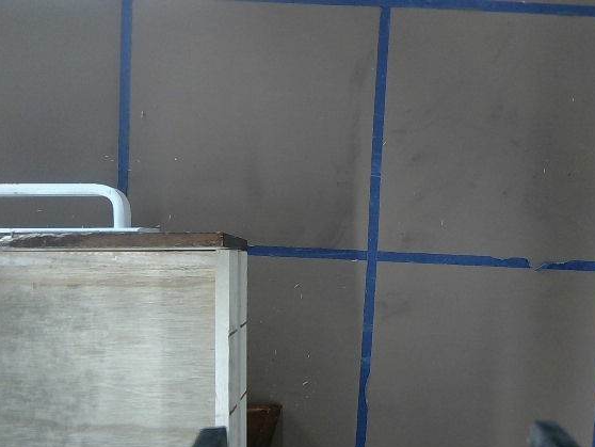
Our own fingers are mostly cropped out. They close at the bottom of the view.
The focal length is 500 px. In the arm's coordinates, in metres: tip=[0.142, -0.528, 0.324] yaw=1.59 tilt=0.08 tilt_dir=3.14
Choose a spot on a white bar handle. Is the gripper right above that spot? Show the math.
White bar handle: at (3, 189)
Where the gripper would land: (354, 308)
Offset right in the picture ≈ -0.249 m
Offset up in the picture ≈ 0.107 m
Picture right, in the arm's axes = (cos(yaw), sin(yaw)) = (cos(1.59), sin(1.59)) = (-0.019, 1.000)
Picture up, in the arm's axes = (-sin(yaw), cos(yaw)) = (-1.000, -0.019)
Move = offset right × picture right + offset up × picture up = -0.249 × (-0.019, 1.000) + 0.107 × (-1.000, -0.019) = (-0.102, -0.251) m
New position = tip + move = (0.142, -0.528) + (-0.102, -0.251) = (0.040, -0.779) m
Length of the move = √((-0.102)² + (-0.251)²) = 0.271 m
Lined up (within 0.02 m)? 0.271 ≥ 0.02, so no
